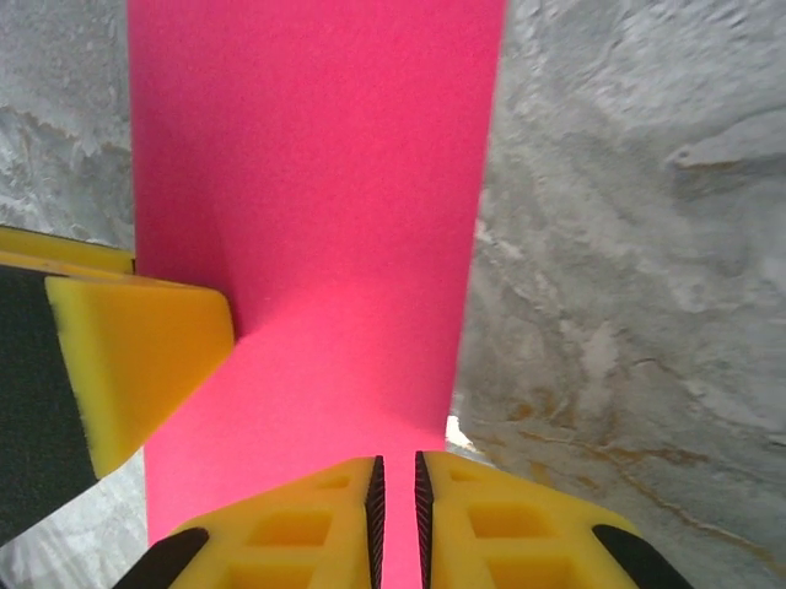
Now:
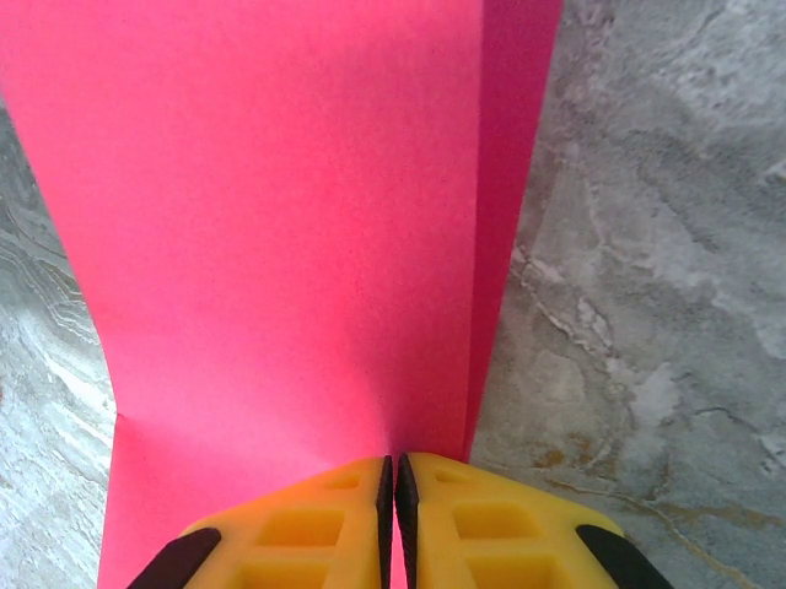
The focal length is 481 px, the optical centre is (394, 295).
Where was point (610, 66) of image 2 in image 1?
[547, 86]
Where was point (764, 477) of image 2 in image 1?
[691, 419]
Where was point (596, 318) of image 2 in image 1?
[549, 286]
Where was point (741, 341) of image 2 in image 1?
[662, 299]
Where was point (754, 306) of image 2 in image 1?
[669, 269]
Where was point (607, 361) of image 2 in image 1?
[560, 323]
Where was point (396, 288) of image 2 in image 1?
[395, 269]
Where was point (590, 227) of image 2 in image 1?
[540, 212]
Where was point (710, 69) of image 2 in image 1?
[618, 83]
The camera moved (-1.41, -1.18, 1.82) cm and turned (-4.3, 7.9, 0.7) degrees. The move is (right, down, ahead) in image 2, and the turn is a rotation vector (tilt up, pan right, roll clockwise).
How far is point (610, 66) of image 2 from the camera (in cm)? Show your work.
In image 1: (547, 86)
Lens distortion: small
Without the rotation = (547, 86) rotated by (4.3, -7.9, -0.7) degrees = (478, 48)
Parallax in x = 478 - 610 = -132 px
Pixels from centre = 478 - 394 = 84 px
Depth = (focal length * move right - pixels from centre * move ahead) / parallax = (481 * (-1.41) - 84 * 1.82) / (-132) = (-678.21 - 152.88) / (-132) = -831.09 / (-132) = 6.3 cm
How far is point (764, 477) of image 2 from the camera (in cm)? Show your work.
In image 1: (691, 419)
Lens distortion: small
Without the rotation = (691, 419) rotated by (4.3, -7.9, -0.7) degrees = (604, 371)
Parallax in x = 604 - 764 = -160 px
Pixels from centre = 604 - 394 = 210 px
Depth = (focal length * move right - pixels from centre * move ahead) / parallax = (481 * (-1.41) - 210 * 1.82) / (-160) = (-678.21 - 382.2) / (-160) = -1060.41 / (-160) = 6.6 cm
